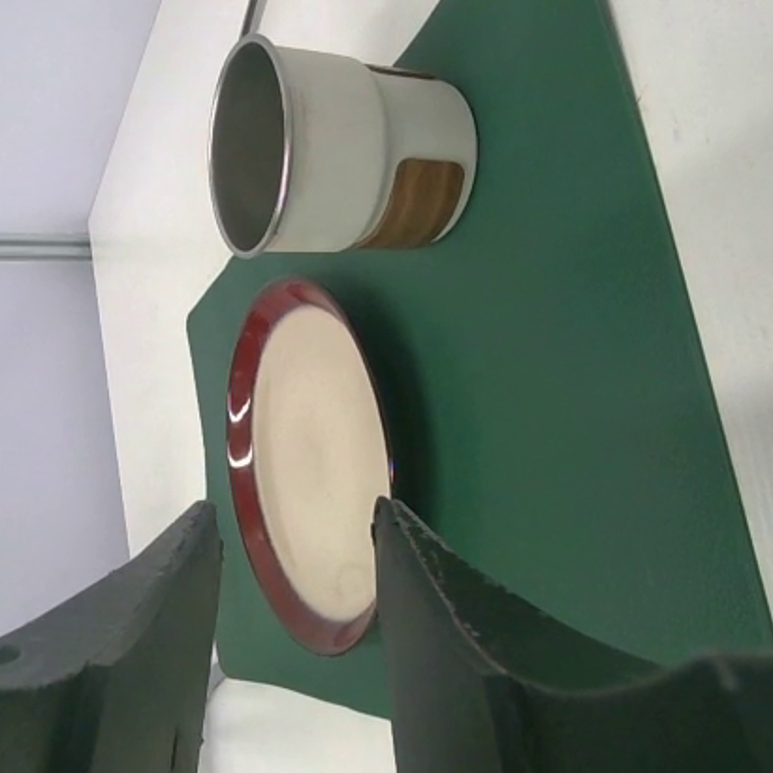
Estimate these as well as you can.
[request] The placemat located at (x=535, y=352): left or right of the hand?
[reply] right
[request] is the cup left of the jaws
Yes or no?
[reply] no
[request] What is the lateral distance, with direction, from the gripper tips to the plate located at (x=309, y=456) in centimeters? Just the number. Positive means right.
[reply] +0.4
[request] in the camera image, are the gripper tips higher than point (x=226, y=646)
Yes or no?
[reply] yes
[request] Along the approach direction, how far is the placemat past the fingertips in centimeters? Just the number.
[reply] 10.4
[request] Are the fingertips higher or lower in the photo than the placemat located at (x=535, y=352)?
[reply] lower
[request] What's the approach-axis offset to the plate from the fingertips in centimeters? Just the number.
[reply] 16.5
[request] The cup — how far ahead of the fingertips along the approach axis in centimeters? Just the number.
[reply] 14.5
